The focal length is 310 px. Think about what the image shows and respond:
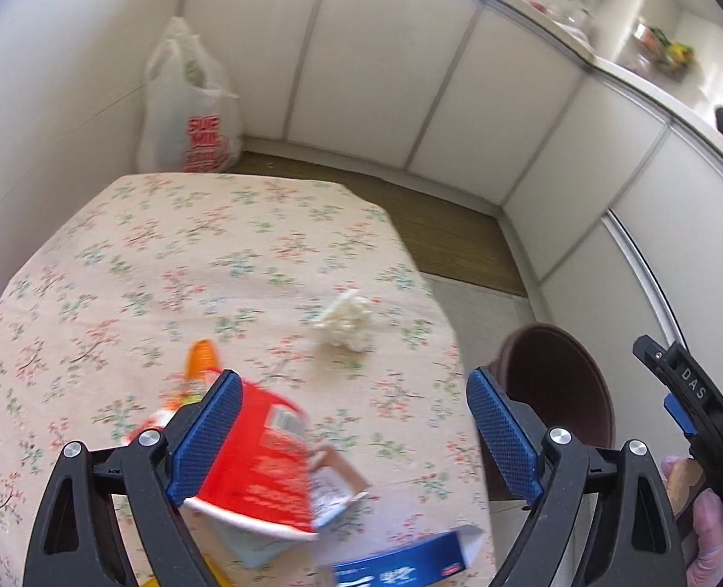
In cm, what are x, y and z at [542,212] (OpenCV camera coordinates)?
(56.9, -25.1, 82.5)

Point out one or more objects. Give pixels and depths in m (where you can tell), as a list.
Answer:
- crumpled white tissue (347, 322): 0.292 m
- floral cloth (185, 260): 0.316 m
- blue carton (401, 571)

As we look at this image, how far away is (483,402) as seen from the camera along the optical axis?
0.09m

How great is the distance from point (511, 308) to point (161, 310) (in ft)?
2.84

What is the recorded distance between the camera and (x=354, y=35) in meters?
0.60

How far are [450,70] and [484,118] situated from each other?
0.19 meters

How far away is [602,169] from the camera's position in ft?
1.91

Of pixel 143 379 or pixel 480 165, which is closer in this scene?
pixel 143 379

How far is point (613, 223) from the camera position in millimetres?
551

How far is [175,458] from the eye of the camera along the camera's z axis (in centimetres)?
6.0

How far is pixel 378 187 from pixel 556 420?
854mm

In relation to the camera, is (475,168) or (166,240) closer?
(166,240)

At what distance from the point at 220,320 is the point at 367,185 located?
2.624ft

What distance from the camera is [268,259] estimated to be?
1.163ft

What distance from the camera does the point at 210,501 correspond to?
0.13 m

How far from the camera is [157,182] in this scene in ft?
1.23

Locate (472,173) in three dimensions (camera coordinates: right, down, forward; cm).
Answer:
(38.0, -40.8, 94.6)

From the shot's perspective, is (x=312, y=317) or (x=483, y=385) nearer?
(x=483, y=385)
